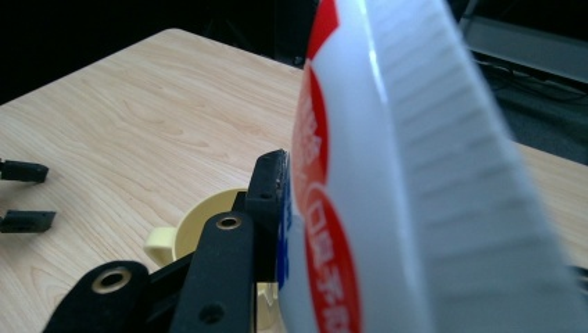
0.33 metres: is point (121, 67) farther than that from the camera? yes
Which of these is closer to the viewer: point (237, 43) or point (222, 201)? point (222, 201)
Which of point (124, 68) and point (111, 153) is at the front, depth-wise? point (111, 153)
please estimate depth for point (569, 120) 1.440 metres
What distance separates point (542, 100) from the camera? 1.539 metres
